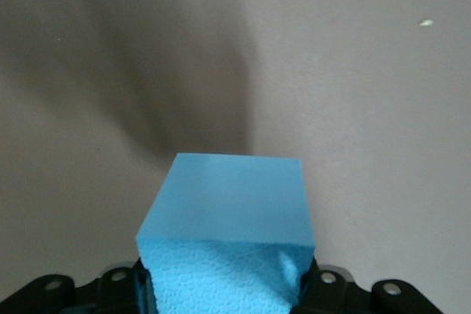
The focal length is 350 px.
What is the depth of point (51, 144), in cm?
20.7
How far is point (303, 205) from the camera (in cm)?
13.1
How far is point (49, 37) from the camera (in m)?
0.182
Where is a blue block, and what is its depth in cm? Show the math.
Location: (226, 239)
Edges: (139, 249), (313, 249)
Size in the image = 313 - 139 = 174 px
Actual size ≈ 5.7 cm
Depth = focal length × actual size / size in the image = 350 × 5.7 / 174 = 11.5 cm
